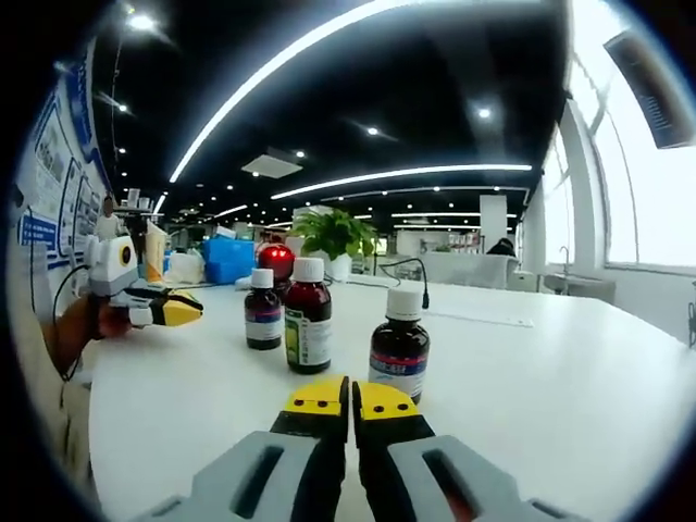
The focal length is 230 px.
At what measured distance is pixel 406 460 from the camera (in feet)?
0.142

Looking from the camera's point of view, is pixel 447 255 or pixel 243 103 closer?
pixel 447 255

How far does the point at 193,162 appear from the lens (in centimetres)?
355.4

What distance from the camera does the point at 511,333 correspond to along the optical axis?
32.8 centimetres

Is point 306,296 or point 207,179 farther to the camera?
point 207,179

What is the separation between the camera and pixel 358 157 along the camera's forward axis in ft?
12.669

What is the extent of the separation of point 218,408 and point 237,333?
0.183 m

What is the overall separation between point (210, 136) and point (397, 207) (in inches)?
166.76

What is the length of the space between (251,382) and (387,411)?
0.170 meters

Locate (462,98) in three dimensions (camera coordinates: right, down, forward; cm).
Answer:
(128.9, -208.9, 202.6)

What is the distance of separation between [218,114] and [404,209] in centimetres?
426.3

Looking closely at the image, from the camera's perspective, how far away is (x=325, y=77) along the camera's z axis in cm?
193.9

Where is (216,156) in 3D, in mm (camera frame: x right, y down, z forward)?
(-2774, -2216, 3511)

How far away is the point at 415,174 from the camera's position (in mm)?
4303

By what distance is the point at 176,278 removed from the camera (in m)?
0.624

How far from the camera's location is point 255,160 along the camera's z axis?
3.631 metres

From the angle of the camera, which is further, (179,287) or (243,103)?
(243,103)
